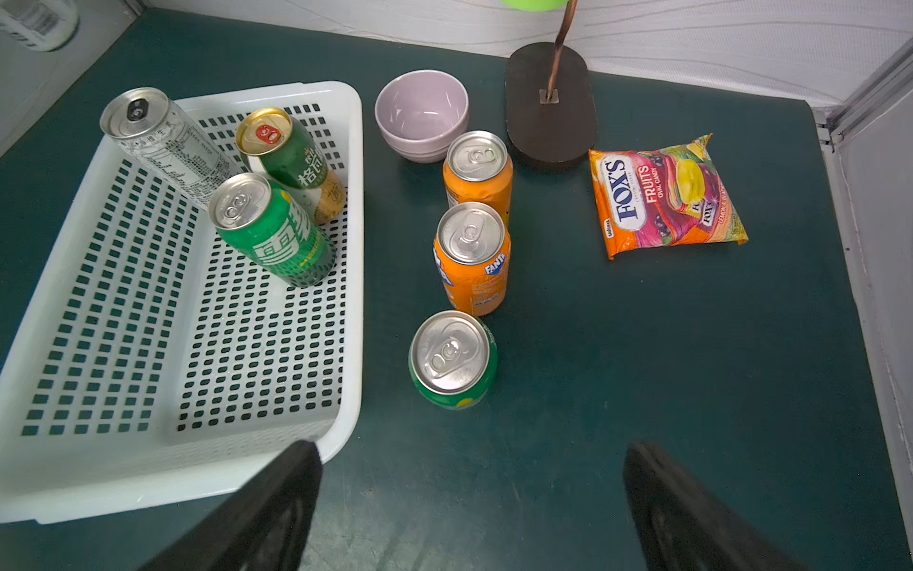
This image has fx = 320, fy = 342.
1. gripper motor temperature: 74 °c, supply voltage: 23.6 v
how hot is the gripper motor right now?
the gripper motor is at 74 °c.
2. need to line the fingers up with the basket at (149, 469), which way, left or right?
Left for the basket at (149, 469).
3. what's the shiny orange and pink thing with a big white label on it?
a bag of fox's fruits candy
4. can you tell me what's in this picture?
a dark green table with a white plastic basket holding some cans, plus more drink cans, a small stack of bowls and a bag of fox's fruits, seen from above a gripper.
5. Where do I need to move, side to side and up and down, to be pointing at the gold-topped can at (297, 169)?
Move 172 millimeters left and 37 millimeters up to align with the gold-topped can at (297, 169).
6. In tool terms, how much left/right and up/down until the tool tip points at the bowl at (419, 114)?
Approximately 66 millimeters left and 81 millimeters up.
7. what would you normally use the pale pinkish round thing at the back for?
holding food
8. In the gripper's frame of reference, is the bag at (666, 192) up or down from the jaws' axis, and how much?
I'd say 5 millimeters up.
